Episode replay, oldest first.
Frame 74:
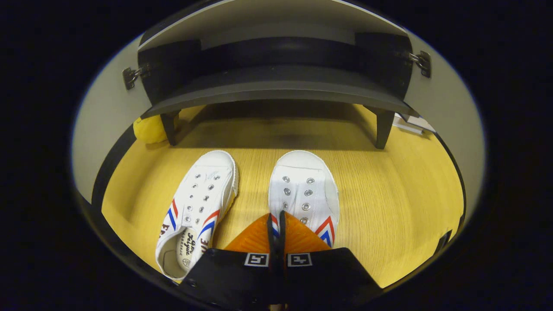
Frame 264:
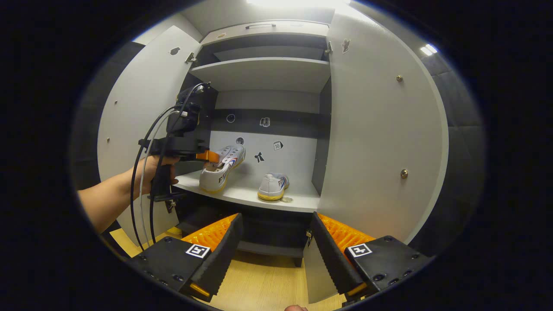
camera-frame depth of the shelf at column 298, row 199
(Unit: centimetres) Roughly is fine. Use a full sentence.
From the lens, the shelf at column 298, row 199 is about 37 centimeters away.
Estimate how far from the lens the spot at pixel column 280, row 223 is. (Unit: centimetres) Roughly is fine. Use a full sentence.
Measured from the camera, the spot at pixel column 280, row 223 is 49 centimeters away.
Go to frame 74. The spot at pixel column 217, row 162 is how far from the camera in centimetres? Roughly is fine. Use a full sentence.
The spot at pixel column 217, row 162 is at a depth of 18 centimeters.
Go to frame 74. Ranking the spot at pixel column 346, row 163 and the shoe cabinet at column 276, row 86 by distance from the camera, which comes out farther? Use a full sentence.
Of the pair the spot at pixel column 346, row 163 and the shoe cabinet at column 276, row 86, the one farther out is the spot at pixel column 346, row 163.
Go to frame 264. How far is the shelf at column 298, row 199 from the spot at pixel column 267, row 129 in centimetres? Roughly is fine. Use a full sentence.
The real-world distance between the shelf at column 298, row 199 and the spot at pixel column 267, row 129 is approximately 36 centimeters.
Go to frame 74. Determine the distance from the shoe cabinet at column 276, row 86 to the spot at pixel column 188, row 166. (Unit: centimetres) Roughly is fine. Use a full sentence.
In the real scene, the shoe cabinet at column 276, row 86 and the spot at pixel column 188, row 166 are separated by 21 centimeters, point to point.
